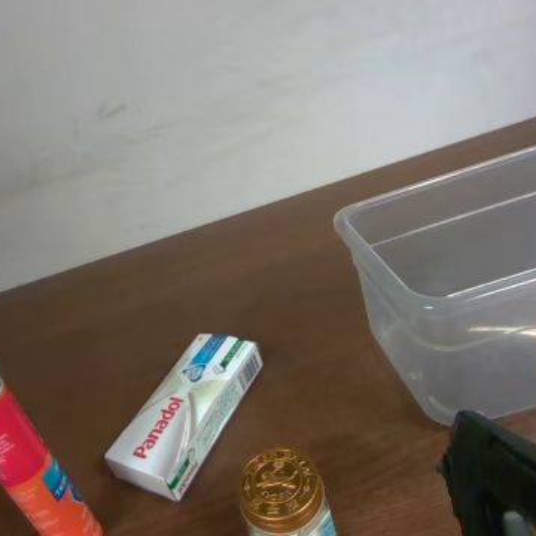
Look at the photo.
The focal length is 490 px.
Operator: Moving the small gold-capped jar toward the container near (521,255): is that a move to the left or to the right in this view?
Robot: Right
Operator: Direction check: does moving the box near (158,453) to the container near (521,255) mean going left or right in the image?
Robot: Right
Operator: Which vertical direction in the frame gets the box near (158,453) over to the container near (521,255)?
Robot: Up
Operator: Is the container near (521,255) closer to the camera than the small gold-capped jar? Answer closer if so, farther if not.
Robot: Farther
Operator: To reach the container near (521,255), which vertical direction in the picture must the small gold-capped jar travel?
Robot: Up
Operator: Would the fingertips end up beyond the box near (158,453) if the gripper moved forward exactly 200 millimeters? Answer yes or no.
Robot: Yes
